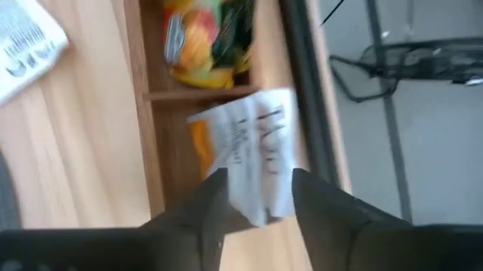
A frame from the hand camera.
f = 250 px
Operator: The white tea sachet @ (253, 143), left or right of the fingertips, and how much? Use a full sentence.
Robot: Centering the tool tip on the white tea sachet @ (253, 143) calls for a sideways translation of 0.003 m to the left.
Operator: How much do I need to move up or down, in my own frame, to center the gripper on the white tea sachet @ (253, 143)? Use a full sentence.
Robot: In the end effector frame, the vertical misalignment between the approach axis and the white tea sachet @ (253, 143) is 0.007 m up.
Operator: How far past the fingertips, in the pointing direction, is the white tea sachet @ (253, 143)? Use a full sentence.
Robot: For the fingertips to be even with the white tea sachet @ (253, 143), the arm must advance 0.025 m.
